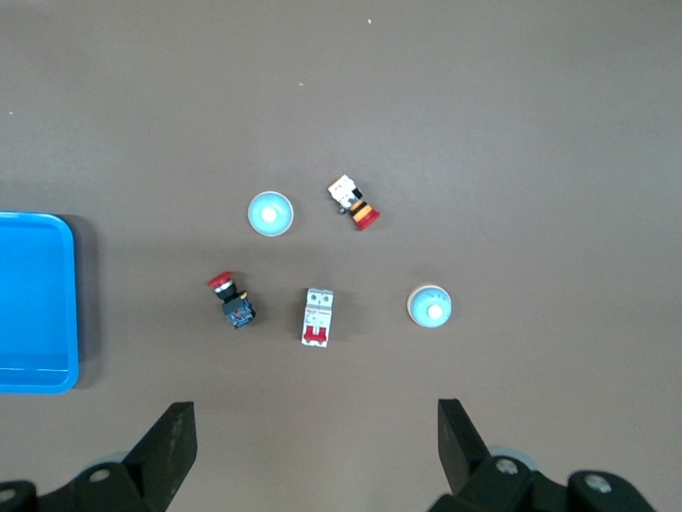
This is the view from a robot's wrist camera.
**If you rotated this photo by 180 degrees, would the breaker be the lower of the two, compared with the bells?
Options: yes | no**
no

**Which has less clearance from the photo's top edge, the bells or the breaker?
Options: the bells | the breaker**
the bells

